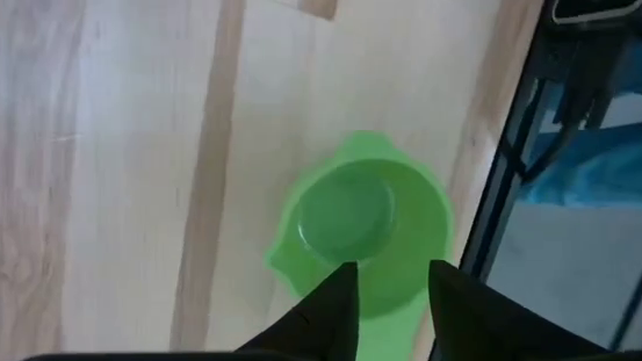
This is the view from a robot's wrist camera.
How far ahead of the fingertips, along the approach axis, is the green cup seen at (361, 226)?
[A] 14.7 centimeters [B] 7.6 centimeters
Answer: B
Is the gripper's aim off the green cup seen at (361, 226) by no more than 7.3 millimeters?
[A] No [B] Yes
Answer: A
